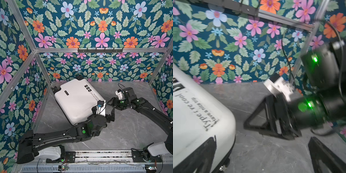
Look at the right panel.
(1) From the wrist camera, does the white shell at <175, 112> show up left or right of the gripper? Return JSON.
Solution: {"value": "left"}
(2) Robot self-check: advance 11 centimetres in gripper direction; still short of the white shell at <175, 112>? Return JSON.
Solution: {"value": false}
